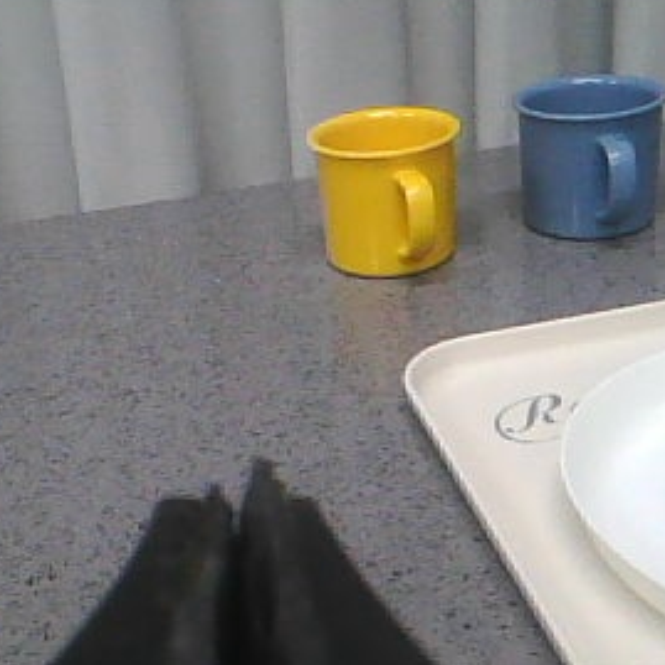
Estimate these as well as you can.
Operator: Would the blue mug be narrow enough to fit between fingers spread 200 millimetres apart?
A) Yes
B) No
Robot: A
Operator: Should the blue mug go left or right if it is to be horizontally centred in this photo?
A) left
B) right
Robot: A
